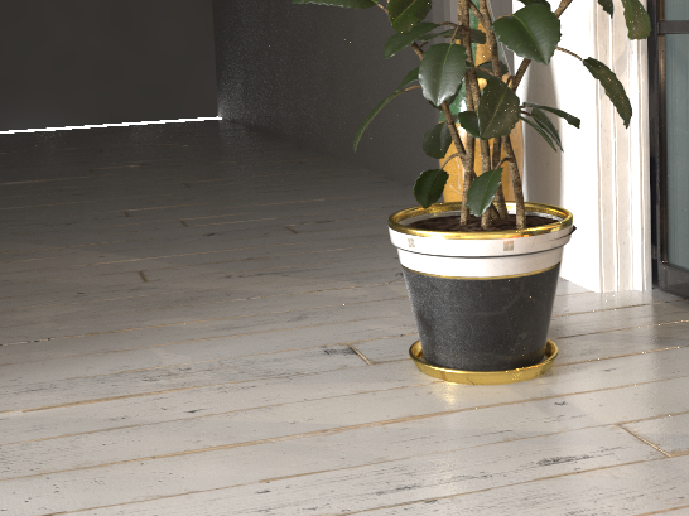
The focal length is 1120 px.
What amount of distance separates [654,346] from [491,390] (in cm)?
42

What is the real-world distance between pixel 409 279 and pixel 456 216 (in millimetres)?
246

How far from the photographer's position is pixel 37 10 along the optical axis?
26.0 feet

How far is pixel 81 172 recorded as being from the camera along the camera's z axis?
5.49 m

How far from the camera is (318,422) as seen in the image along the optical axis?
6.44ft

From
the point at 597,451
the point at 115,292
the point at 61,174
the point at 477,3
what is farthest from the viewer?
the point at 61,174

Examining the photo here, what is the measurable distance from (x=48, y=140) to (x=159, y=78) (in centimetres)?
137

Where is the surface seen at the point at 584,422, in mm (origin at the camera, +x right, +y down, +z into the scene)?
(402, 271, 1922)

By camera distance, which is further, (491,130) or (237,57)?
(237,57)

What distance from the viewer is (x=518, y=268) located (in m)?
2.05

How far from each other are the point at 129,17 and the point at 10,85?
989 mm

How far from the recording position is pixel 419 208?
91.0 inches

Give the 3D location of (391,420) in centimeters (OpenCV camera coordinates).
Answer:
(8, 28, 196)

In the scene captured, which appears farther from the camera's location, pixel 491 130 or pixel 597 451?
pixel 491 130

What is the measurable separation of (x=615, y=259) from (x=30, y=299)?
4.87ft

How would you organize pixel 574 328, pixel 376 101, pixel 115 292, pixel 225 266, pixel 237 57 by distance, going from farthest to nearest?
pixel 237 57, pixel 376 101, pixel 225 266, pixel 115 292, pixel 574 328

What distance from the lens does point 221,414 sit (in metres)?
2.02

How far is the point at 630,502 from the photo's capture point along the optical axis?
1606mm

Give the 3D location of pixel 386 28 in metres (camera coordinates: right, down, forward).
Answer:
(0.18, -0.98, 4.68)

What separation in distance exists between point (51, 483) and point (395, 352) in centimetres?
82

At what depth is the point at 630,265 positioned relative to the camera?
9.05ft

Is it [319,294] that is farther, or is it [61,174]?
[61,174]

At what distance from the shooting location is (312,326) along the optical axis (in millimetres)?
2558
